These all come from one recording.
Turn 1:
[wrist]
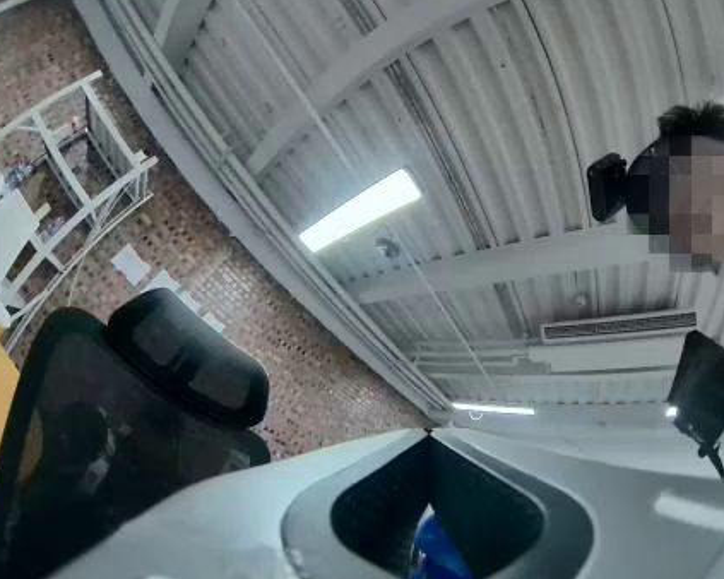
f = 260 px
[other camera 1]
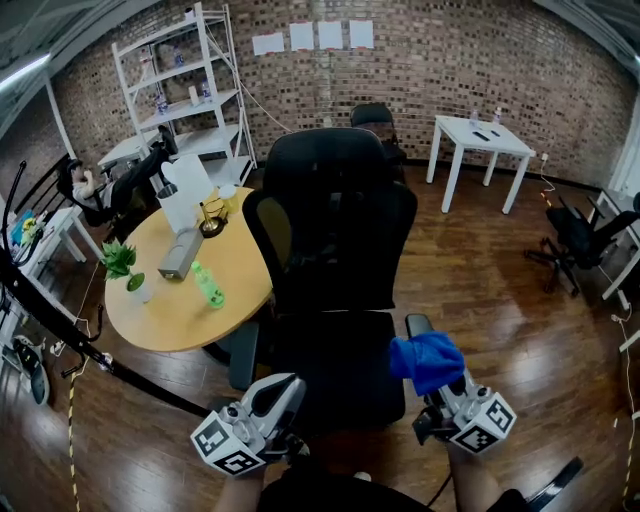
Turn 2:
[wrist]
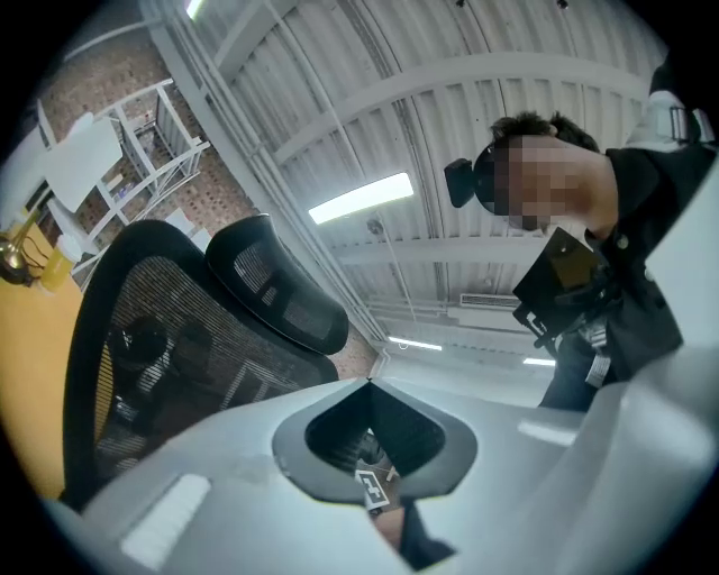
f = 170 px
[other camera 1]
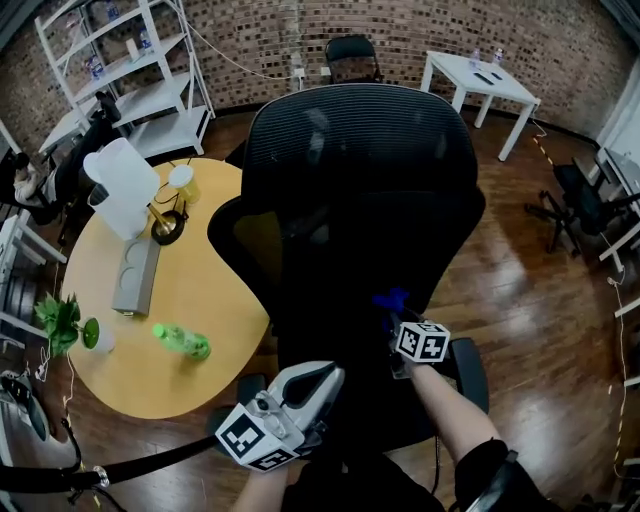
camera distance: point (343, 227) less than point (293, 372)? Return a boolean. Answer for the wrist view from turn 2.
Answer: False
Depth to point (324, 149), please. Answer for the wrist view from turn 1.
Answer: It's about 2.06 metres away.
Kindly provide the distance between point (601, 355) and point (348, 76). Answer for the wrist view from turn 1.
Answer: It comes to 2.97 metres.
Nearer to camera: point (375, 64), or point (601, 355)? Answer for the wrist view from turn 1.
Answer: Point (375, 64) is closest.
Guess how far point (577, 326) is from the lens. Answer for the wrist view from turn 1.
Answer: Its depth is about 1.76 metres.
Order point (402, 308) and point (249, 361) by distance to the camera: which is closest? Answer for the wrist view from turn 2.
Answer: Pretty sure it's point (249, 361).
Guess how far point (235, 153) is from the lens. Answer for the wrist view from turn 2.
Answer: Looks like 1.52 metres.
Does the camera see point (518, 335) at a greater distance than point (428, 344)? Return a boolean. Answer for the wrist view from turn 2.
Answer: False
